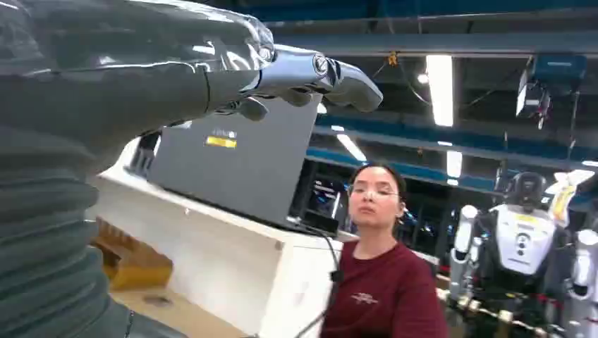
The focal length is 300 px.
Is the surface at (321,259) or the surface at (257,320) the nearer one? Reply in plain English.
That's the surface at (321,259).

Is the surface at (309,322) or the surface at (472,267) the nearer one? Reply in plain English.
That's the surface at (309,322).

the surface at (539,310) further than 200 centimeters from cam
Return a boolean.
false

